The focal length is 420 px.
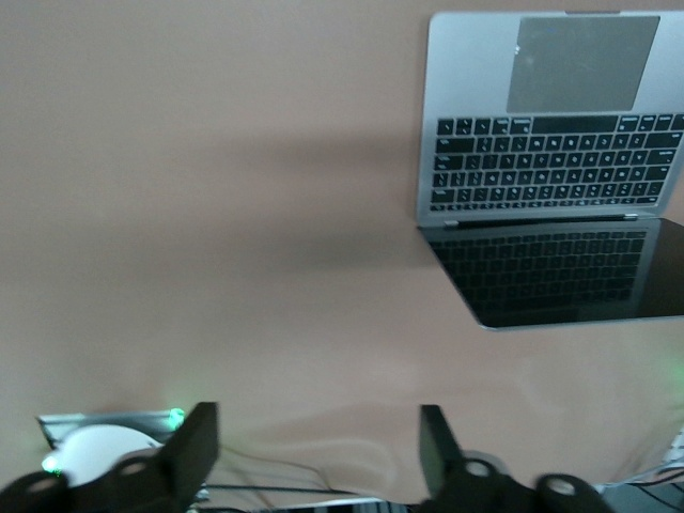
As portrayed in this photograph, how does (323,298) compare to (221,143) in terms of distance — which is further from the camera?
(323,298)

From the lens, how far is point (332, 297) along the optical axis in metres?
0.512

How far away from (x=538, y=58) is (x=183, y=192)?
1.238 ft

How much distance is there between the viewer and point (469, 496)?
96 mm

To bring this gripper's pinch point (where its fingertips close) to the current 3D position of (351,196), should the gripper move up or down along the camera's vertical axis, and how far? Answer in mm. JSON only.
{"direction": "up", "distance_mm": 133}

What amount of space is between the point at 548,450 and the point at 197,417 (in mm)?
740

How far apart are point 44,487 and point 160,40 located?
37.7cm

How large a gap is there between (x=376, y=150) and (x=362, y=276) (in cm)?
15.2

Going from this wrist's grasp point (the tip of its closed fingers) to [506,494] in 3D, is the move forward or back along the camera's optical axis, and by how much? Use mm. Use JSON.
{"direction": "back", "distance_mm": 61}

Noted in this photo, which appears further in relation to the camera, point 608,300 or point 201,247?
point 201,247

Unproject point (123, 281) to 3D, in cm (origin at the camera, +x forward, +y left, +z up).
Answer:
(47.6, 25.6, -2.4)

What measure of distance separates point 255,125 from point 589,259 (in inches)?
13.65

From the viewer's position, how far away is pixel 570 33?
0.387 metres

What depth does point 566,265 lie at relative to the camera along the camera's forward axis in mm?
380

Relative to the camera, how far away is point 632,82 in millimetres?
414

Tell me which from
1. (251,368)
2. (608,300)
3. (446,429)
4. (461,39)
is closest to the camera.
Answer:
(446,429)

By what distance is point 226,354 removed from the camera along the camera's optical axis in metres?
0.539

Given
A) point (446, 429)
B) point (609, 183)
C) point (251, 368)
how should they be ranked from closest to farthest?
point (446, 429) → point (609, 183) → point (251, 368)

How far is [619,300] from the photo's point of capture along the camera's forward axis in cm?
32.2

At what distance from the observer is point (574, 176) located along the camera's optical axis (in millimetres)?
457

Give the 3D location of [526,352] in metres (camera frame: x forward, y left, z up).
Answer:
(0.586, -0.257, -0.129)

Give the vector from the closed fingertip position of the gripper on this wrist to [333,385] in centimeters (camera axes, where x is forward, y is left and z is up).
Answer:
(41.6, 0.6, -11.2)

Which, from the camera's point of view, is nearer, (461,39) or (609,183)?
(461,39)

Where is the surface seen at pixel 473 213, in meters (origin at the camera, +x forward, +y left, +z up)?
(0.468, -0.146, 0.054)

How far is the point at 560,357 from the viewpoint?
0.598 meters

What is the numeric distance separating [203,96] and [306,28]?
11.4 cm

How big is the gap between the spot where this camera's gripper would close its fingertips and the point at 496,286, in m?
0.229
